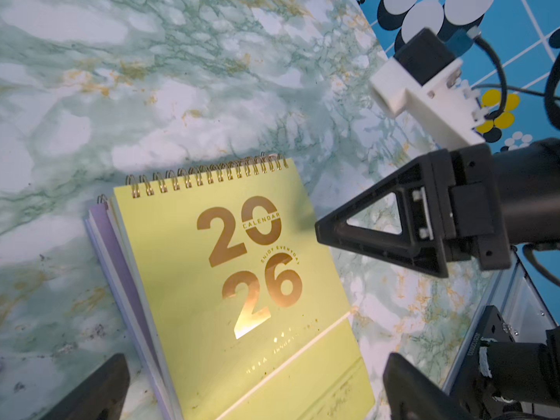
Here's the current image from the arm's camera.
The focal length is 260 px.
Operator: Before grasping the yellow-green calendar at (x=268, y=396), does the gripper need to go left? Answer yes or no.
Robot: No.
